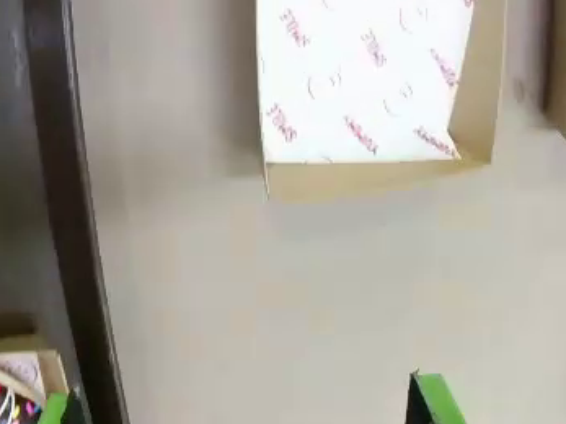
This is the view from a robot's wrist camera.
Point (447, 147) to point (460, 113), how far (centimetres)? Number only.
=> 2.0
Judge whether point (359, 271) lies more than 60 centimeters away from the camera. Reply YES or NO.
=> NO.
Tell me if point (375, 356) is beyond 20 centimeters from the camera. Reply YES or NO.
=> YES.
How far does point (447, 147) lie from the point of view of this shot (centimetres)? Number only.
=> 31.4
